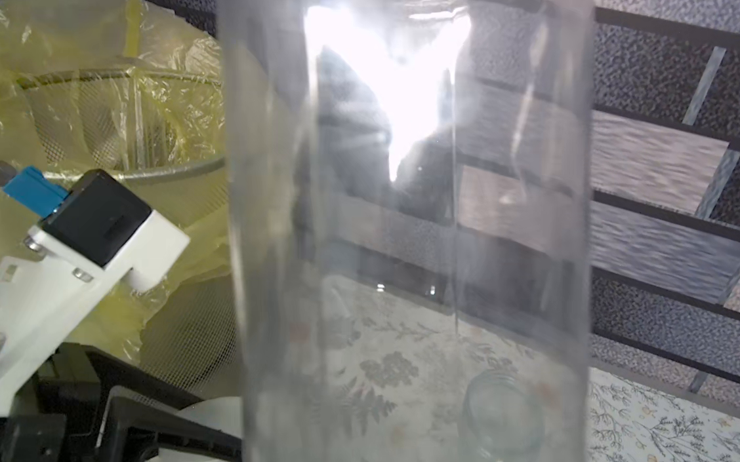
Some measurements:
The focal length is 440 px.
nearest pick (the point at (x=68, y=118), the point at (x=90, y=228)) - the point at (x=90, y=228)
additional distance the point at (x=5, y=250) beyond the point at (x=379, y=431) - 8.1 in
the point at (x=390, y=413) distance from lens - 4.8 in
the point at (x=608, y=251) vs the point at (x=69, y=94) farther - the point at (x=608, y=251)
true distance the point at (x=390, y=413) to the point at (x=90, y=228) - 6.1 in
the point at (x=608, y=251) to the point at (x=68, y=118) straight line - 23.7 in
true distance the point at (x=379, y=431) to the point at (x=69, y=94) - 18.3 in
